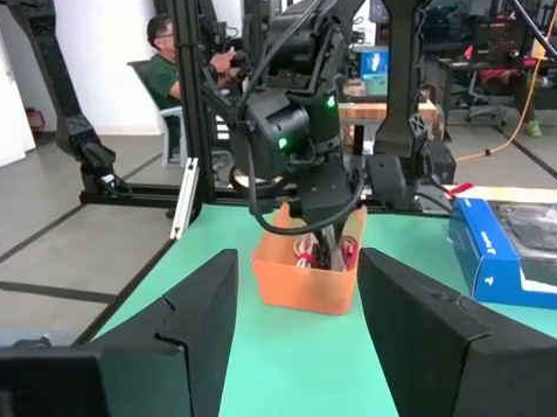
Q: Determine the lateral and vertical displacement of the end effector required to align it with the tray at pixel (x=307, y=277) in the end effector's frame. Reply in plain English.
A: It's 30 millimeters to the right and 173 millimeters down in the gripper's frame.
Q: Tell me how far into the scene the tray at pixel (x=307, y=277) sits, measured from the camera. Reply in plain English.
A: It's roughly 429 millimeters from the lens.
